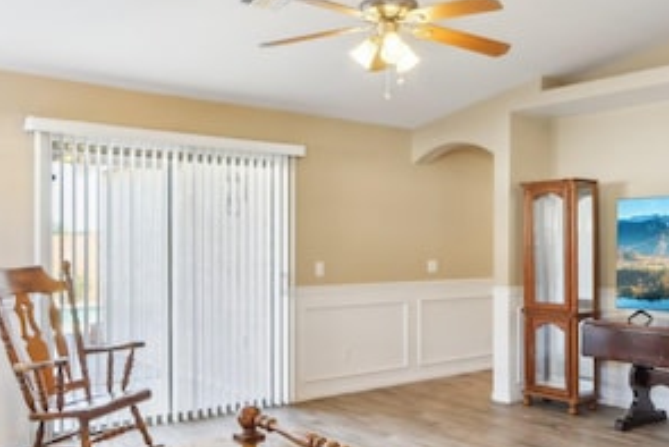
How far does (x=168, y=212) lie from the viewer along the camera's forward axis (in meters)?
5.08

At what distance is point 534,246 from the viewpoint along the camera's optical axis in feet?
18.1

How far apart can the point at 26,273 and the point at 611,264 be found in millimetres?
4241

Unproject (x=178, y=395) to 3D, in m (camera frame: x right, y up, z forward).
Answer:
(-1.12, -1.26, 5.11)

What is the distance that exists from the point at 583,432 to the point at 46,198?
3919 millimetres

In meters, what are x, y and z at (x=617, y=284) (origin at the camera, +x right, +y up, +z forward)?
(2.20, -0.48, 5.25)

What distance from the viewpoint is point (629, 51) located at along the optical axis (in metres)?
5.17

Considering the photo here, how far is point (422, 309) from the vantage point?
6542 mm

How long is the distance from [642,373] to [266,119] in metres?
3.43

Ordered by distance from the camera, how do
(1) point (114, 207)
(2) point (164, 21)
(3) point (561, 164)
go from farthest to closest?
(3) point (561, 164) → (1) point (114, 207) → (2) point (164, 21)

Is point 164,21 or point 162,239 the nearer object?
point 164,21

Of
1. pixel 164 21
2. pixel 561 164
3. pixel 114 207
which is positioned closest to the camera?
pixel 164 21

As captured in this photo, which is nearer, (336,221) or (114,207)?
(114,207)

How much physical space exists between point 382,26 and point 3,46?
2453mm

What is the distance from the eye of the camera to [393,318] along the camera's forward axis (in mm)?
6341

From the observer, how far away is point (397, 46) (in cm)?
305

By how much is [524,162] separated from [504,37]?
54.6 inches

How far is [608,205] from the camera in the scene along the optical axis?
218 inches

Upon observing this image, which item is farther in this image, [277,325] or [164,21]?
[277,325]

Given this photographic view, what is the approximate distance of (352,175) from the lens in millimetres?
6103

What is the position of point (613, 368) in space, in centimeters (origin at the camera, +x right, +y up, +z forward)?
(225, -117, 544)

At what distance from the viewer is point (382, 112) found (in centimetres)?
595

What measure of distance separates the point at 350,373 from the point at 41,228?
2.80 m
